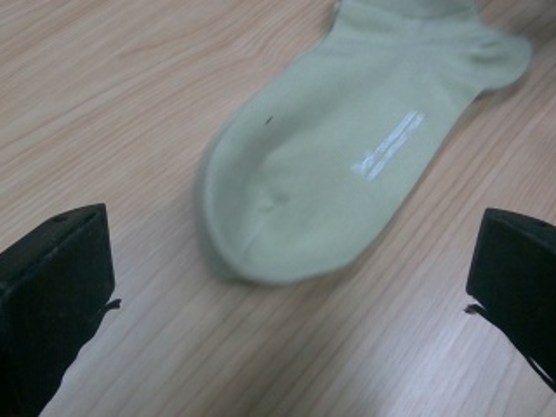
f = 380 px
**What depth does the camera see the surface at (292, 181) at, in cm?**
Around 16.5 cm

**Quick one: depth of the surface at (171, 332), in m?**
Around 0.134 m

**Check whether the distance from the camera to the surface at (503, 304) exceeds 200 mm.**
No

